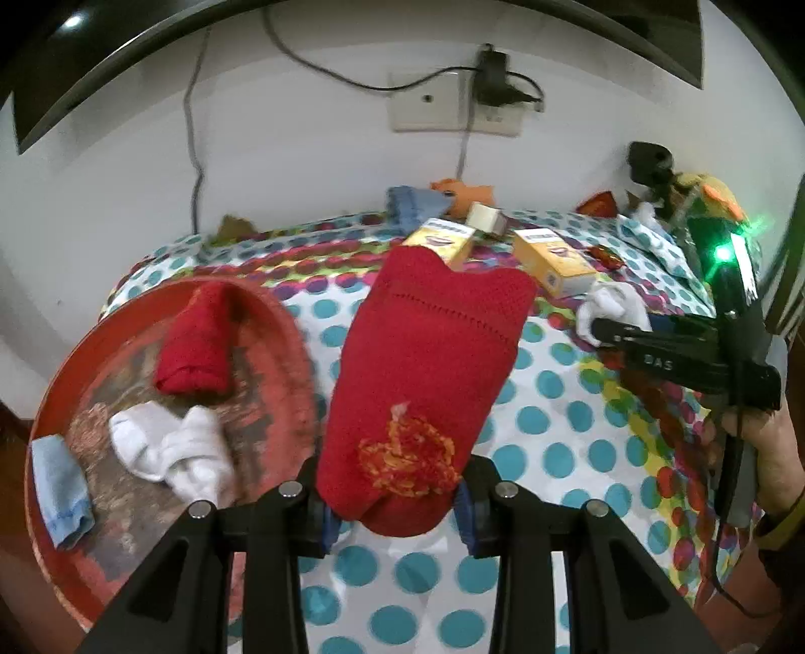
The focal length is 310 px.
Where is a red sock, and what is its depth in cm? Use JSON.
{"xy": [428, 352], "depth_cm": 8.1}
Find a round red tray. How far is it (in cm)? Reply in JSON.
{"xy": [269, 414], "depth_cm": 19.9}
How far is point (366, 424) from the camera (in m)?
0.076
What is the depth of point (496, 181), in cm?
37.6
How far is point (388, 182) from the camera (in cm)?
36.6
